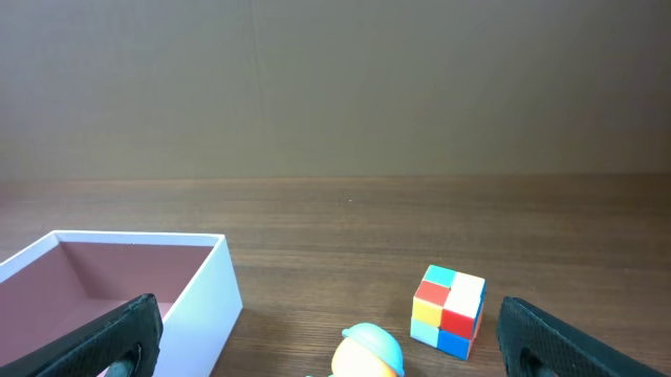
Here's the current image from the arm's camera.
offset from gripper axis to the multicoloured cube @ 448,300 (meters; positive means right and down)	[+0.094, +0.128]
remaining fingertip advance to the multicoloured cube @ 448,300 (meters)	0.143
